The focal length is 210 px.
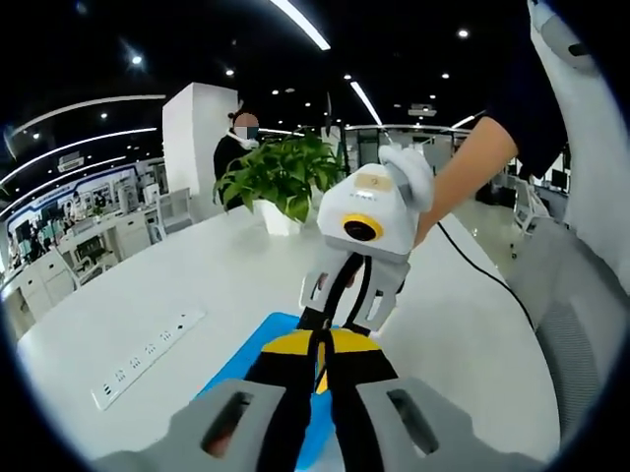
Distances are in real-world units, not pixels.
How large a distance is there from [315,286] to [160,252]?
73.2 cm

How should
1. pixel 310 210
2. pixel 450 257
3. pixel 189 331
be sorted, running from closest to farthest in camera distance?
pixel 189 331, pixel 450 257, pixel 310 210

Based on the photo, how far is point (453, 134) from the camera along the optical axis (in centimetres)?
452.7

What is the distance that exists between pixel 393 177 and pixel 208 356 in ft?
1.023

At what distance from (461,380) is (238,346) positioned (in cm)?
30.0

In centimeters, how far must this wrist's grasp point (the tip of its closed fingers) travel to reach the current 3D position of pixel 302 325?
4.8

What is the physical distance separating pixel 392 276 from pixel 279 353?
11.3 centimetres

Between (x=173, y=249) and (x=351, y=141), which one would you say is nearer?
(x=173, y=249)

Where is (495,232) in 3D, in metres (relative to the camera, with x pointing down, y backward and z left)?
(-0.062, -2.489, -2.891)

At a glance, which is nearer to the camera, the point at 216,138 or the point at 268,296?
the point at 268,296

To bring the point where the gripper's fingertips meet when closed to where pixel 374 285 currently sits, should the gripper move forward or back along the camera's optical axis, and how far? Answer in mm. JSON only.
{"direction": "forward", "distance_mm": 45}

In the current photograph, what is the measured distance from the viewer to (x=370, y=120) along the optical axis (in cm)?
501.0

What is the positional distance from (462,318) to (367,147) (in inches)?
226.79

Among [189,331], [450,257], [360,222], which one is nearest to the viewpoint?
[360,222]

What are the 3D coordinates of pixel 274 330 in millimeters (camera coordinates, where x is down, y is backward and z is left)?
(120, -240, 57)

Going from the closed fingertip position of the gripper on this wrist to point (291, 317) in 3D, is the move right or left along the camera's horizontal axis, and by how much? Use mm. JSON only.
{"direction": "left", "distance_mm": 37}

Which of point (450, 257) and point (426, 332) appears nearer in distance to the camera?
point (426, 332)

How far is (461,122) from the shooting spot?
14.058ft

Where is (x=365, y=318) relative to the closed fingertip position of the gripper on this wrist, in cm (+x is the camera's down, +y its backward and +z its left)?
(0.5, -3.4, -3.3)

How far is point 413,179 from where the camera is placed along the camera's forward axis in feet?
0.417

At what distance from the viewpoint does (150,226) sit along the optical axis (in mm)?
1870

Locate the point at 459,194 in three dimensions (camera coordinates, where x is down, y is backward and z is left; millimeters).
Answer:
(-50, -201, -165)

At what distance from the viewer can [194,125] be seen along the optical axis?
7.514 ft

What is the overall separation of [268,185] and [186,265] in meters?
0.327

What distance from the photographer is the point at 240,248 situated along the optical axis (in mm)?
593

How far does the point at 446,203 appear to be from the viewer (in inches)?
8.05

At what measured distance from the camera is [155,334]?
0.811 ft
